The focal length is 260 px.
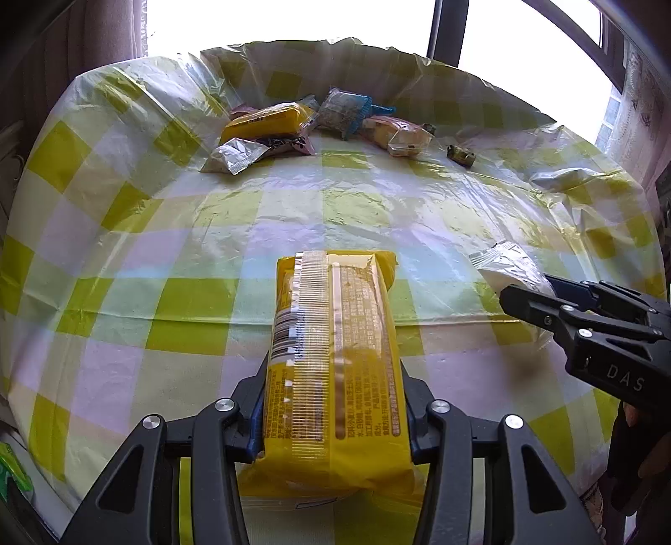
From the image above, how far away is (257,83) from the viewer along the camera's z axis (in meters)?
0.325

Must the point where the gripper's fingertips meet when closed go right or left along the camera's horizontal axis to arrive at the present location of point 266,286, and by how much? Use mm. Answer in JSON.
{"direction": "left", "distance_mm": 41}

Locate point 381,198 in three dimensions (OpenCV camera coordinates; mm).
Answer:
(48, -88, 235)

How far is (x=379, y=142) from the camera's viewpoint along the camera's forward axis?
0.318 m

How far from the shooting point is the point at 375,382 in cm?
7.8

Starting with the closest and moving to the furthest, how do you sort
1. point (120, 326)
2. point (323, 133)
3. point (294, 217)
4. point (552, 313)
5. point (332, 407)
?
point (332, 407), point (552, 313), point (120, 326), point (294, 217), point (323, 133)

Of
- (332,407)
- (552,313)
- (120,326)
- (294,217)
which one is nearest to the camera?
(332,407)

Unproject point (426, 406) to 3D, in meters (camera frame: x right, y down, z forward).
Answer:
(0.033, 0.040, 0.078)

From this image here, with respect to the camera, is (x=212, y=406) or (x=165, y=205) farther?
(x=165, y=205)

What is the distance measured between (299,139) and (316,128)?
0.113 metres

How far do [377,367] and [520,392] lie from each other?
12.0 cm

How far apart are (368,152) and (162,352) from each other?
12.73 inches

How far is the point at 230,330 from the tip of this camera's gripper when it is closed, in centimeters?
5.9

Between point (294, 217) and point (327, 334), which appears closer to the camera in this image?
point (327, 334)

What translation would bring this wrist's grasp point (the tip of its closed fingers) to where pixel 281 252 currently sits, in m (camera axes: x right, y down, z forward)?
(-0.035, -0.061, 0.049)

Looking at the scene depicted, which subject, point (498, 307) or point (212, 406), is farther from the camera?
point (498, 307)

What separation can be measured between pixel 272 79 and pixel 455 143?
1.155 feet

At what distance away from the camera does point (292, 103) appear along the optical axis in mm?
268

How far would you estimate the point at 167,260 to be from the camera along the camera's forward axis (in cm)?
16.8

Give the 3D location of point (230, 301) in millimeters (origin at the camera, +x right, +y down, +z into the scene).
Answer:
(-62, 7, 151)

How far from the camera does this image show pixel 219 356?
12.9cm

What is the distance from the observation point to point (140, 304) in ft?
0.468

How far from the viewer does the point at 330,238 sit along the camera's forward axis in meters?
0.191

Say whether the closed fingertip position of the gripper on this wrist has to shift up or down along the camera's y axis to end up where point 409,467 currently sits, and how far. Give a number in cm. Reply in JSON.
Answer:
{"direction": "down", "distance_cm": 1.9}

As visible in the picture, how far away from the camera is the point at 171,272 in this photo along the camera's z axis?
0.531 ft

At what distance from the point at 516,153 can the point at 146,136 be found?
0.606m
